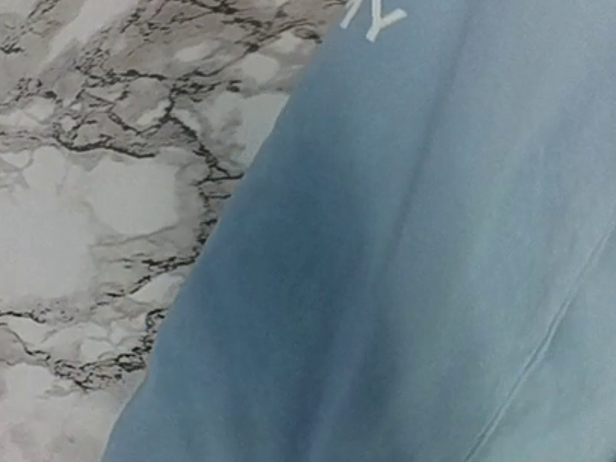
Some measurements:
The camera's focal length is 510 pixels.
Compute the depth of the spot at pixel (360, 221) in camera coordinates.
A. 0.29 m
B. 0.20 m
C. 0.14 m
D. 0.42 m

C.

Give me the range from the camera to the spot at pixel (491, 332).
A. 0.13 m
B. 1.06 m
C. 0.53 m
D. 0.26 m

A.

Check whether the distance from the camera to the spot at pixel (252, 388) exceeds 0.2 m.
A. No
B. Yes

A.

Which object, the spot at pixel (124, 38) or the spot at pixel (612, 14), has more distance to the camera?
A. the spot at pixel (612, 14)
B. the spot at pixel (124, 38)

B.

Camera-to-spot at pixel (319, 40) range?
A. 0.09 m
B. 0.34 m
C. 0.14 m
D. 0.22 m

C.

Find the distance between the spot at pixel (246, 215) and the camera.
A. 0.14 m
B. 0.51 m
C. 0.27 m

A.

